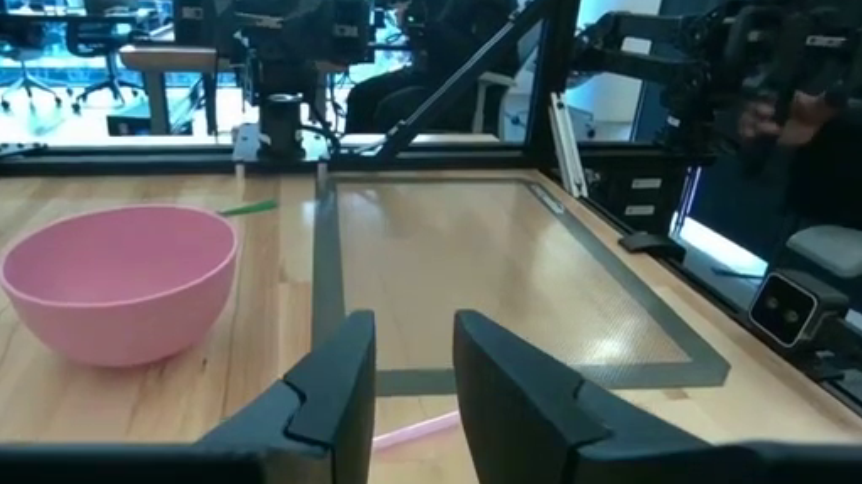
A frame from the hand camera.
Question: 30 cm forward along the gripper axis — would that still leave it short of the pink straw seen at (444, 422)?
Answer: no

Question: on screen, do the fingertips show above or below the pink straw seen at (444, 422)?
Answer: above

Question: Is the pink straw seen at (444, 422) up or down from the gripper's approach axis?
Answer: down

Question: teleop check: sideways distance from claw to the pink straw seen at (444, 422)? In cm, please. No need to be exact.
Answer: 4 cm right

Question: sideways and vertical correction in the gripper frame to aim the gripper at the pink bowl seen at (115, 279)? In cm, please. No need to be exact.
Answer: 21 cm left / 12 cm down

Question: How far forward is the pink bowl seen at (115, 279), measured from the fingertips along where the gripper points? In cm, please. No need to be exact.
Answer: 30 cm

